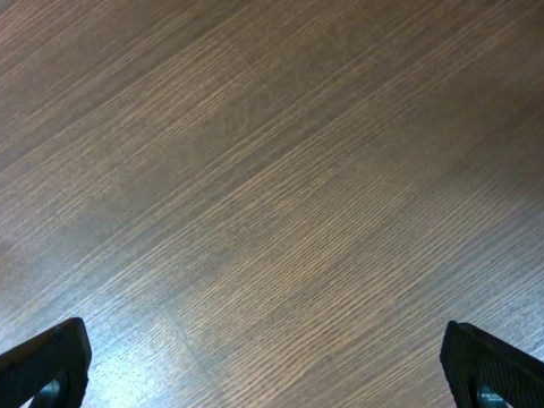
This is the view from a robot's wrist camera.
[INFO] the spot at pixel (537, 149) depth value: 26.6 cm
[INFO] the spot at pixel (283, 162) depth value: 28.0 cm
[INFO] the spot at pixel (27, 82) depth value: 30.2 cm
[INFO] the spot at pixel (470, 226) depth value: 26.6 cm
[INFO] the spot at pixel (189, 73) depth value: 29.2 cm
